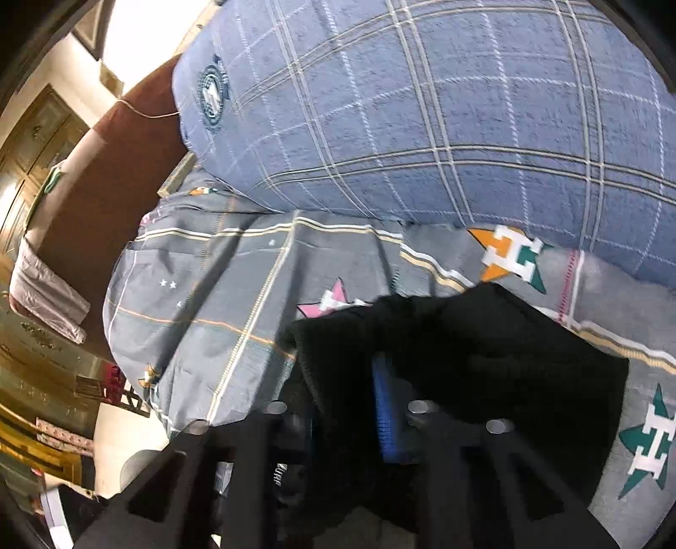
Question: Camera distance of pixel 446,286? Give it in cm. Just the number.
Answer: 24.8

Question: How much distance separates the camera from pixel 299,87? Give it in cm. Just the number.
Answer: 25.9

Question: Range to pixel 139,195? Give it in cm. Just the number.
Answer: 54.6

